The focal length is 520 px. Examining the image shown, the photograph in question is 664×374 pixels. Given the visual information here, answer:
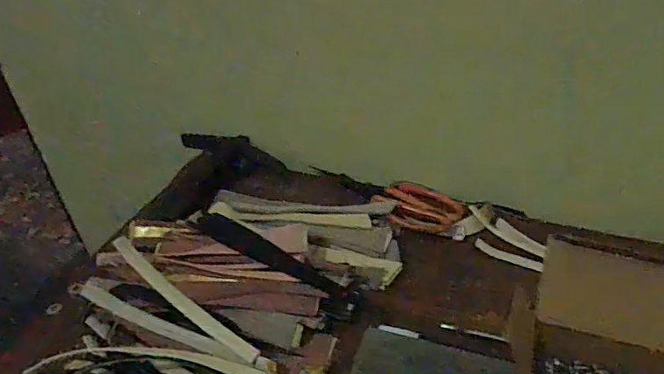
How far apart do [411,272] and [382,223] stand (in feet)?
0.203

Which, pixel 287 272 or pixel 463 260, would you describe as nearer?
pixel 287 272

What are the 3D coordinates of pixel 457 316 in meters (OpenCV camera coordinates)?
(0.120, 0.124, 0.491)

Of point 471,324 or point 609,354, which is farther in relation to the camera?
point 471,324

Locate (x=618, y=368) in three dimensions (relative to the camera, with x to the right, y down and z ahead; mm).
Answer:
(234, 148, 415)

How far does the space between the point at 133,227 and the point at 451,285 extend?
1.117ft

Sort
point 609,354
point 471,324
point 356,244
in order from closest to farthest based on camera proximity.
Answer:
1. point 609,354
2. point 471,324
3. point 356,244

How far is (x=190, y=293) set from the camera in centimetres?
47.9

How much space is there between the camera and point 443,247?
0.550 meters

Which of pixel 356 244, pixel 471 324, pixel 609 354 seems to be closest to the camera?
pixel 609 354

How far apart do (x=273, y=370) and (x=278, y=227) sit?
5.60 inches

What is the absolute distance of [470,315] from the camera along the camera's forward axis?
491mm

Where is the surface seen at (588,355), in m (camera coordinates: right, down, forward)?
(0.214, 0.140, 0.425)

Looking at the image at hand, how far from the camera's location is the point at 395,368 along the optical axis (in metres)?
0.440

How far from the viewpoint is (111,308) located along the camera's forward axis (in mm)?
478

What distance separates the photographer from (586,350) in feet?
1.398

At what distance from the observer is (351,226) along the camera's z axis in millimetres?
543

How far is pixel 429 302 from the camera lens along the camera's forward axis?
505 millimetres

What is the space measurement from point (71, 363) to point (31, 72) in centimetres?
28.6

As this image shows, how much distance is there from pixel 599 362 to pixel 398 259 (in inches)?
7.90

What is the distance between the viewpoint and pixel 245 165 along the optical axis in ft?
2.300

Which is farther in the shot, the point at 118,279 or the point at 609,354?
the point at 118,279

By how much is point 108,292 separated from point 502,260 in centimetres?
39.0
